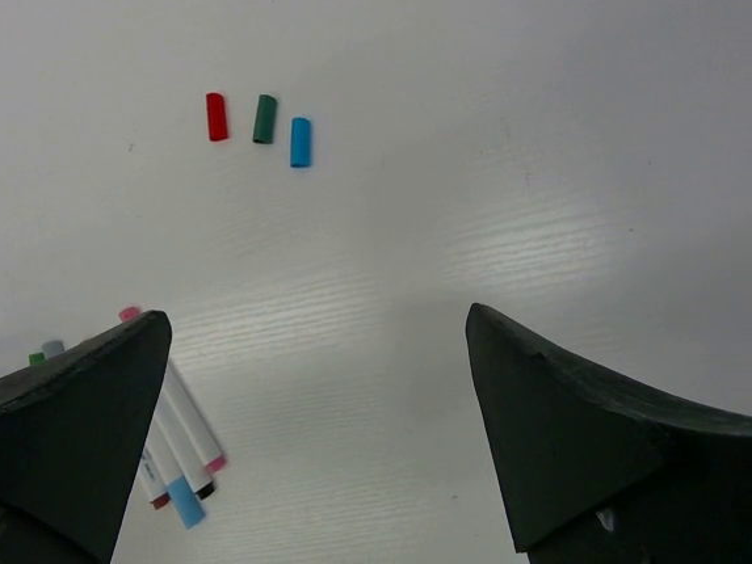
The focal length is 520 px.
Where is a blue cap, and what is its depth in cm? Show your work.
Position in the image: (184, 499)
Endpoints: (175, 480), (197, 524)
Size in pixels = √((197 - 175)² + (524 - 480)²) = 49 px
Physical size ≈ 3.1 cm
Distance from the camera = focal length · physical size / size in pixels = 520 · 3.1 / 49 = 32.9 cm
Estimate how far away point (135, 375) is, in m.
0.125
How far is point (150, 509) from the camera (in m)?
0.337
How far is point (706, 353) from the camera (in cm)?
26.7
